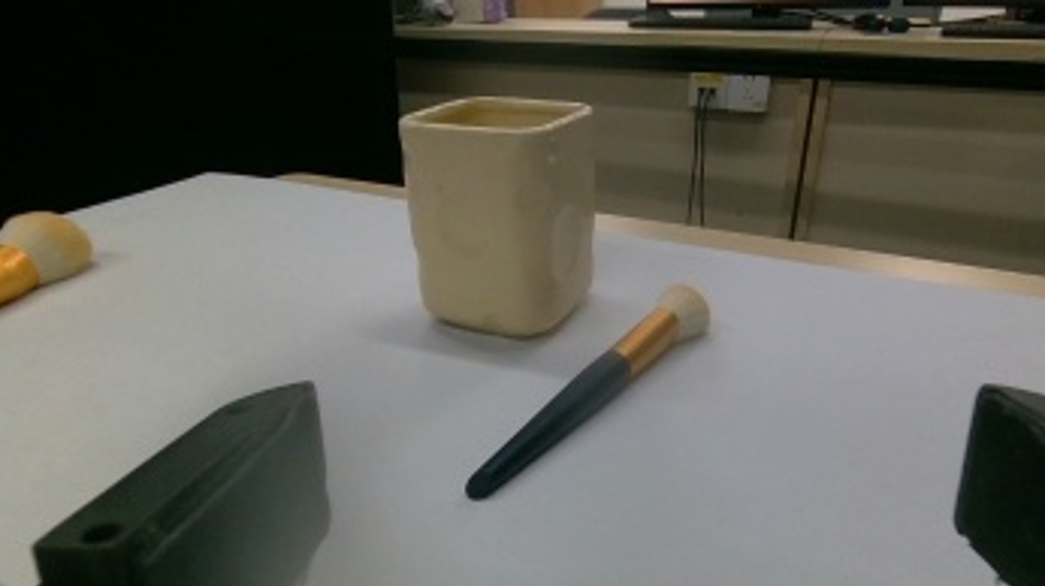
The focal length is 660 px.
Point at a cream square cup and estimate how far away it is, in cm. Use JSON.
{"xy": [499, 212], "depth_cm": 31.0}
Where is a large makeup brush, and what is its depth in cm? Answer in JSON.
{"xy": [1, 264], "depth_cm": 38.7}
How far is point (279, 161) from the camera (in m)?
1.32
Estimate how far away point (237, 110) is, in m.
1.24
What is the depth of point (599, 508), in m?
0.24
